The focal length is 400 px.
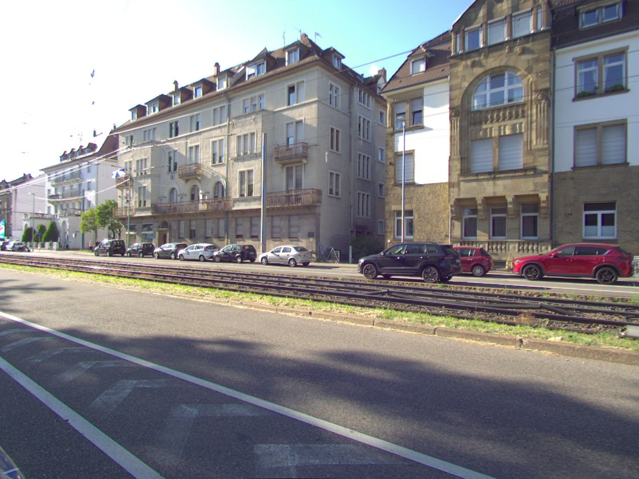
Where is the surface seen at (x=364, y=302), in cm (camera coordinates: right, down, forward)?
(120, 166, 1090)

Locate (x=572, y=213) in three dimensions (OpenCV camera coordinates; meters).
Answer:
(13.21, -1.34, 21.80)

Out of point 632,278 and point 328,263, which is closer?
point 632,278

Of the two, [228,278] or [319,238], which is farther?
[319,238]

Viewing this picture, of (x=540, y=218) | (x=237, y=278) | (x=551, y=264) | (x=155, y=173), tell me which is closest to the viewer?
(x=237, y=278)

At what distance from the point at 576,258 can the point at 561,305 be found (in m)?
9.54

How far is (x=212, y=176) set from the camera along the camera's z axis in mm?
39006

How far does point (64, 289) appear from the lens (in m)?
11.5

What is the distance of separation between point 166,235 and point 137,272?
1039 inches

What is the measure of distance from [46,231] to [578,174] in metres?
74.7

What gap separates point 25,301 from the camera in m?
9.38

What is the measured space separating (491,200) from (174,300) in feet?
65.4

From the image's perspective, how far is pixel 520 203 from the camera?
23158 millimetres

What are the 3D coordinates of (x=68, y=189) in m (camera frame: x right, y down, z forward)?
(-47.88, -9.24, 73.13)

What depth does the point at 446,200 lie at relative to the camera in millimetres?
25631

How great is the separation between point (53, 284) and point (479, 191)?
2144 centimetres

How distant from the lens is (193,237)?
139ft

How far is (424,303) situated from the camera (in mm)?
10240

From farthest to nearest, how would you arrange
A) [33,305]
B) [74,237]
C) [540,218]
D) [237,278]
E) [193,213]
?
[74,237] → [193,213] → [540,218] → [237,278] → [33,305]

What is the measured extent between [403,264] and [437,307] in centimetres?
635

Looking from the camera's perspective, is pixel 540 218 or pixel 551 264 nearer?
pixel 551 264

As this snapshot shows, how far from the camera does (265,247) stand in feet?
99.4

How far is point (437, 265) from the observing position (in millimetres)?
15588
